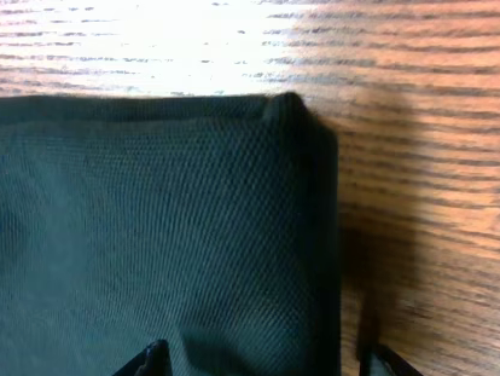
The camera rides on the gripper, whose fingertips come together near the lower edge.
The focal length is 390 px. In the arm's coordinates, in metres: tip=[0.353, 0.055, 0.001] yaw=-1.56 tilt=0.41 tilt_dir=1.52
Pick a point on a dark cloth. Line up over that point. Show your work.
Dark cloth: pixel (114, 224)
Spot straight below the gripper: (274, 360)
Gap right in the image ~ -0.046 m
Gap up in the image ~ 0.026 m
Image right, in the arm's axes = (cos(yaw), sin(yaw)) = (cos(-1.56), sin(-1.56)) = (0.011, -1.000)
Image up, in the arm's axes = (-sin(yaw), cos(yaw)) = (1.000, 0.011)
Move = gap right * image right + gap up * image up = -0.046 * (0.011, -1.000) + 0.026 * (1.000, 0.011) = (0.025, 0.046) m
New position = tip + move = (0.353, 0.055) + (0.025, 0.046) = (0.378, 0.101) m
Length of the move = sqrt(0.025**2 + 0.046**2) = 0.052 m
Lined up to begin with (within 0.02 m)? 0.052 >= 0.02, so no
